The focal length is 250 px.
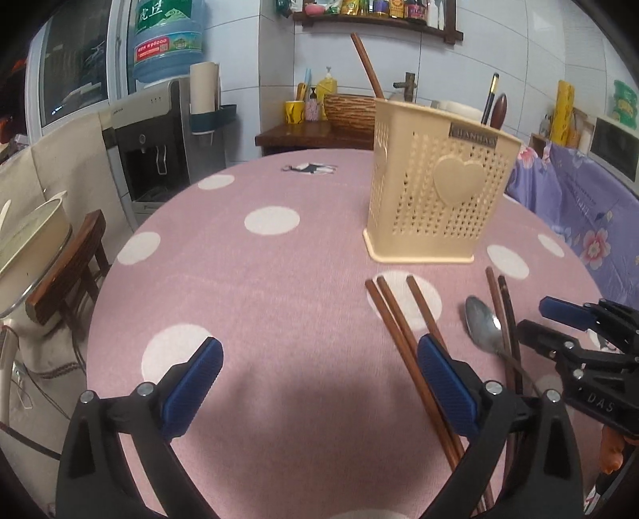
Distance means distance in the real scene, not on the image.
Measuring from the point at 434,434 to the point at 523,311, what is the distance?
0.17 metres

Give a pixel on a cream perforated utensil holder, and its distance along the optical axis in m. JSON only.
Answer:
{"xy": [435, 187], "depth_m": 0.187}

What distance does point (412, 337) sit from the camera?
6.91 inches

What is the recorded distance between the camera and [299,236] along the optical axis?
275 millimetres

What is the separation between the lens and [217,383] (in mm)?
146

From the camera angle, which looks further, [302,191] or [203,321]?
[302,191]

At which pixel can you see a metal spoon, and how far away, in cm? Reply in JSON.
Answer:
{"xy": [481, 325], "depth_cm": 16.9}

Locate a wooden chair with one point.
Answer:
(67, 276)

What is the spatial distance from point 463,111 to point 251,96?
709mm

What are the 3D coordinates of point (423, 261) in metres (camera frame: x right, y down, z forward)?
(0.110, -0.007, 0.244)

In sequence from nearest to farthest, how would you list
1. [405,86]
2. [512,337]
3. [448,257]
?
[512,337] → [448,257] → [405,86]

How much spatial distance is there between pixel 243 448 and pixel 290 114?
1112 millimetres

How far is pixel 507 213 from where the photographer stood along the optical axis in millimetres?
370

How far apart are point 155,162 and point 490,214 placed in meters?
0.90

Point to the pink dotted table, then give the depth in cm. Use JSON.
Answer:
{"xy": [256, 287], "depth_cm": 21.6}

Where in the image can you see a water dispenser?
(160, 131)

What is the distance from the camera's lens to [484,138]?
0.15 m

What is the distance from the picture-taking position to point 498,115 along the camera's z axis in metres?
0.17

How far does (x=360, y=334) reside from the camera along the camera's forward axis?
182 mm

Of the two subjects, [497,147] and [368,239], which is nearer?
[497,147]

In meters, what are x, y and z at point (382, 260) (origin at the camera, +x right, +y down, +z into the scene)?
(0.063, -0.008, 0.243)

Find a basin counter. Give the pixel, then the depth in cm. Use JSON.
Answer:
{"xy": [320, 131], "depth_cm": 77.2}

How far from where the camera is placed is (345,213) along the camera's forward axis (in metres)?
0.32
